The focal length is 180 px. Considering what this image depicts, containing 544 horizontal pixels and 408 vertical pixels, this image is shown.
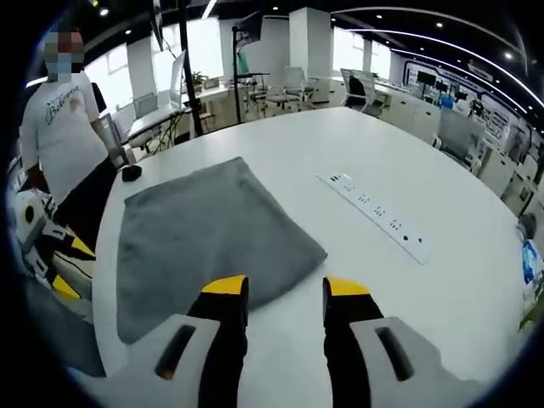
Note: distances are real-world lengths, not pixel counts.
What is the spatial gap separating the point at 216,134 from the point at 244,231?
1.609 feet

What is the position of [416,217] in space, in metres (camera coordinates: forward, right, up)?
(0.291, 0.278, -0.039)

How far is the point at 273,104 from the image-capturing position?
3169 millimetres

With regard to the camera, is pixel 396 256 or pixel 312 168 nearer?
pixel 396 256

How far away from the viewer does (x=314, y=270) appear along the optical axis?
0.767 ft

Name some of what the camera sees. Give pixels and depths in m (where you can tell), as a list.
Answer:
- power strip (378,217): 0.301 m
- towel (208,242): 0.272 m
- bystander (64,127)

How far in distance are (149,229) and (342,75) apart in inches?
99.36

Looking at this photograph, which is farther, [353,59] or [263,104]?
[353,59]

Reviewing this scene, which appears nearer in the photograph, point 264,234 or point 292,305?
point 292,305

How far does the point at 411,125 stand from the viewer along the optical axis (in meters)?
1.80

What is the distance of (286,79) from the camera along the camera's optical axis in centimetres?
284.0

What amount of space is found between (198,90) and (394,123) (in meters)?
2.88

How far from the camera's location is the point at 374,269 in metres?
0.23

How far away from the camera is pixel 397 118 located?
6.566 ft

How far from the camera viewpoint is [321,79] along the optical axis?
3.18 meters

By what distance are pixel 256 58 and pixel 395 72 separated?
15.662 ft

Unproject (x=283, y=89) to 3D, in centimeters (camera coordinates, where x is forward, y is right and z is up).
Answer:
(278.1, 4.5, 193.4)

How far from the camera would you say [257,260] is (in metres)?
0.25
